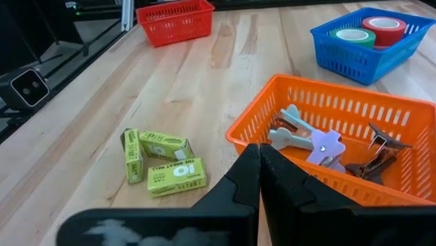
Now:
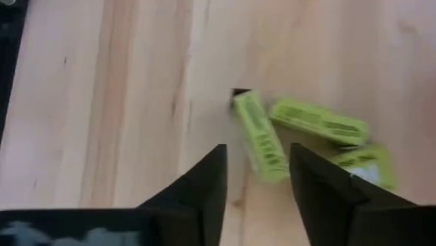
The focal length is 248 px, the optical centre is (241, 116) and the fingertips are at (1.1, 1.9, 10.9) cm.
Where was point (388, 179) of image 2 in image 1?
[198, 171]
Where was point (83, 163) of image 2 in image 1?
[17, 182]
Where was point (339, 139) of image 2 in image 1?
[170, 145]
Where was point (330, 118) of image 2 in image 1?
[169, 137]
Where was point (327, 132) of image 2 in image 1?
[165, 142]
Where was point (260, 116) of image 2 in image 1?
[133, 137]
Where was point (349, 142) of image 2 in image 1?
[175, 146]
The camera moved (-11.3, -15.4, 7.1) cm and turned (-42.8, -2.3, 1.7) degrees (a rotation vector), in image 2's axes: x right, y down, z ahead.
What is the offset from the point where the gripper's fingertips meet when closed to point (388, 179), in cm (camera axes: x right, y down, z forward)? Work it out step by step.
In image 1: (198, 171)
Lens distortion: small
With the camera's turn undone = (198, 171) rotated by (42.8, 2.3, -1.7) degrees = (203, -27)
Parallax in y = -27 - 179 = -206 px
Pixels from centre = -27 - 116 = -143 px
Depth = (focal length * move down - pixels from centre * move ahead) / parallax = (248 * (-15.4) - (-143) * 7.1) / (-206) = (-3819.2 - (-1015.3)) / (-206) = -2803.9 / (-206) = 13.6 cm
Right of the camera = (x - centre x) * depth / focal length = (388 - 241) * 13.6 / 248 = 8.1 cm
Down from the camera = (y - centre y) * depth / focal length = (179 - 116) * 13.6 / 248 = 3.5 cm
Offset = (right, down, depth) - fingertips = (8.1, 3.5, 13.6) - (1.1, 1.9, 10.9) = (7.0, 1.6, 2.7) cm
Is that point where the fingertips would close? no
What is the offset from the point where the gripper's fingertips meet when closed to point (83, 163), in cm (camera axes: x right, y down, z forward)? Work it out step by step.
In image 1: (17, 182)
Lens distortion: small
With the camera's turn undone = (17, 182) rotated by (42.8, 2.3, -1.7) degrees = (17, -7)
Parallax in y = -7 - 163 = -170 px
Pixels from centre = -7 - 116 = -123 px
Depth = (focal length * move down - pixels from centre * move ahead) / parallax = (248 * (-15.4) - (-123) * 7.1) / (-170) = (-3819.2 - (-873.3)) / (-170) = -2945.9 / (-170) = 17.3 cm
Right of the camera = (x - centre x) * depth / focal length = (83 - 241) * 17.3 / 248 = -11.0 cm
Down from the camera = (y - centre y) * depth / focal length = (163 - 116) * 17.3 / 248 = 3.3 cm
Offset = (right, down, depth) - fingertips = (-11.0, 3.3, 17.3) - (1.1, 1.9, 10.9) = (-12.1, 1.4, 6.4) cm
Is that point where the fingertips would close? no
